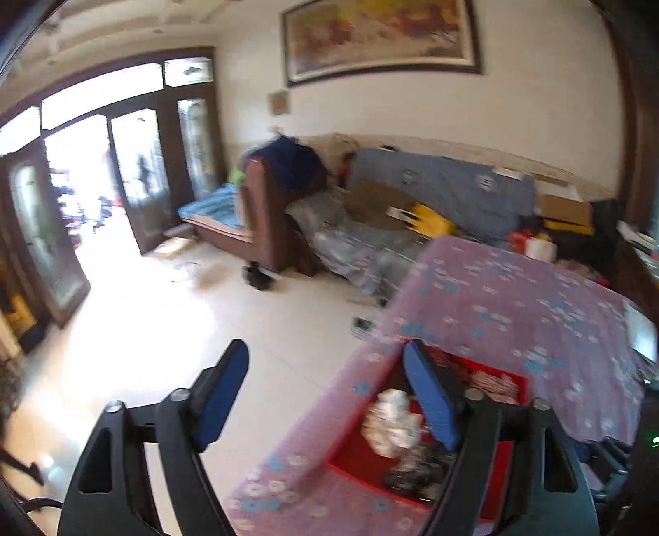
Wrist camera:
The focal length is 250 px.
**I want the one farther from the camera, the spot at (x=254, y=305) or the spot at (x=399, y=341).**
the spot at (x=254, y=305)

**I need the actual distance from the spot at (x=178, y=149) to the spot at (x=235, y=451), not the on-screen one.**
3.36 metres

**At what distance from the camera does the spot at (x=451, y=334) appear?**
0.43 metres

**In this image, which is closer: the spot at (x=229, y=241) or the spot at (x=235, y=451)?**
the spot at (x=235, y=451)

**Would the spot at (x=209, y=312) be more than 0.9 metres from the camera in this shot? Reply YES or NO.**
YES

